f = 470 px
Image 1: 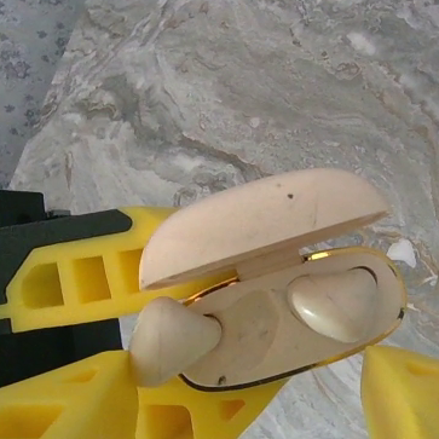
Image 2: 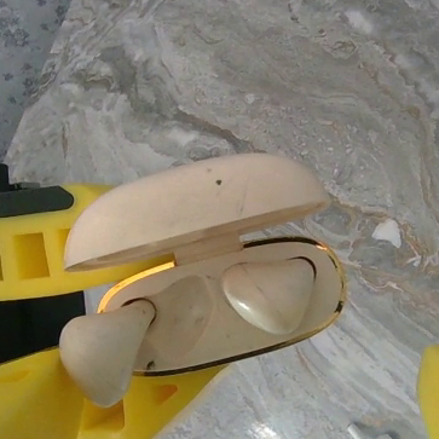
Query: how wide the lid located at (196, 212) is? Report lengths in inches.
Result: About 0.7 inches.
